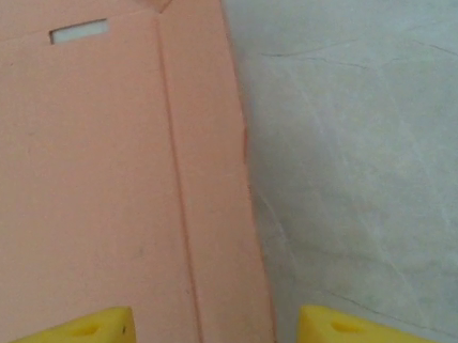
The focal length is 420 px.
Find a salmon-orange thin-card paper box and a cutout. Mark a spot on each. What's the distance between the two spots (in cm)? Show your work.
Salmon-orange thin-card paper box: at (59, 166), depth ≈ 13.7 cm
Cutout: at (66, 34), depth ≈ 13.7 cm
Offset across the image ≈ 4.3 cm
Depth offset = 13.7 - 13.7 = 0.0 cm
Straight-line distance = √(offset across the image² + depth offset²) = √(4.3² + 0.0²) = 4.3 cm
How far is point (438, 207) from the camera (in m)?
0.117
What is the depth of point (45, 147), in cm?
13.8
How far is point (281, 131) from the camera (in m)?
0.125
